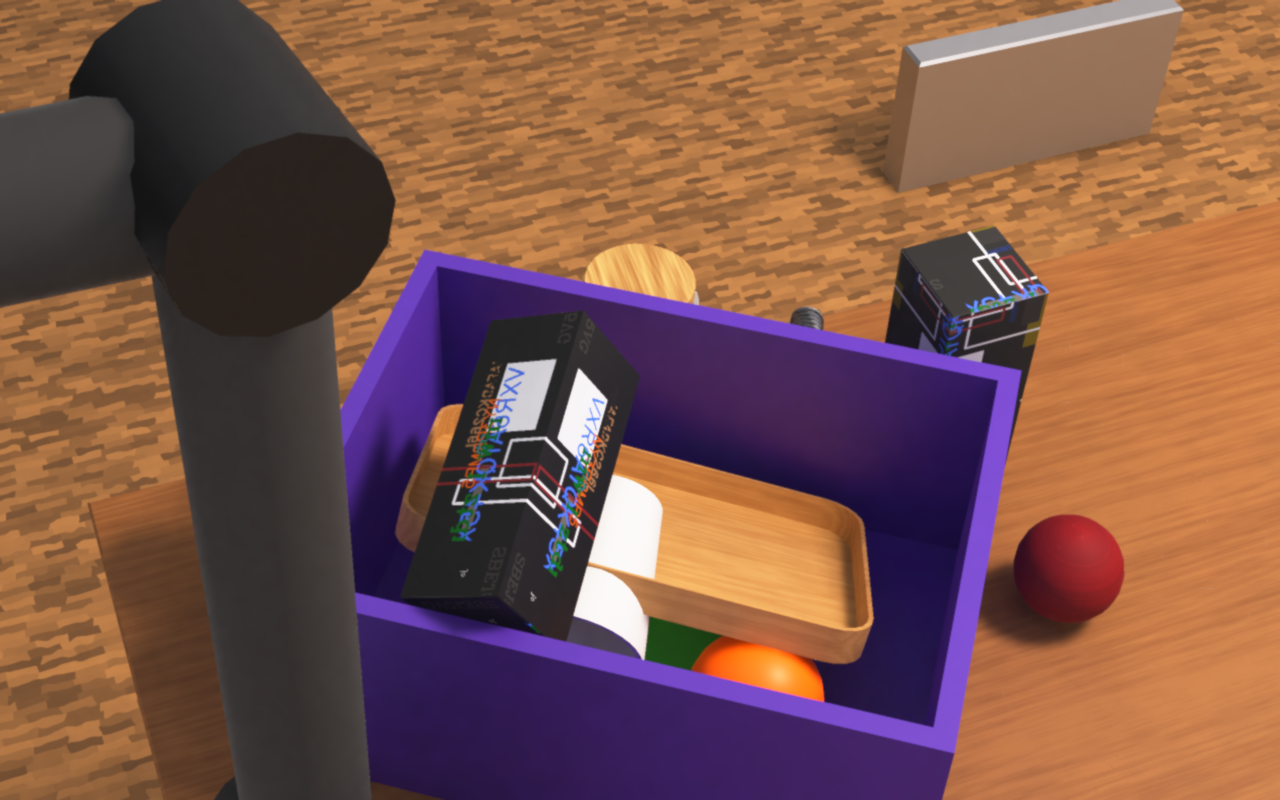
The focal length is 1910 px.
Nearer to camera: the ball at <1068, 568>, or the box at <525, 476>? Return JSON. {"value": "box"}
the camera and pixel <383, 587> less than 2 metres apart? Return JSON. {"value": true}
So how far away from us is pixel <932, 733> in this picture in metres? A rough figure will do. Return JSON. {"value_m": 1.0}
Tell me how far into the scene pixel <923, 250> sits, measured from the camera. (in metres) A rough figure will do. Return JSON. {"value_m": 1.3}
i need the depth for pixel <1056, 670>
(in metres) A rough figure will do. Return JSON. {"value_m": 1.3}
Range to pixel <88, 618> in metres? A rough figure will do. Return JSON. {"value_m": 2.1}
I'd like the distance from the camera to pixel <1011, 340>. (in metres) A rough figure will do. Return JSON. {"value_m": 1.3}
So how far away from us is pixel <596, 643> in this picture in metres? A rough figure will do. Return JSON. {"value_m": 1.2}
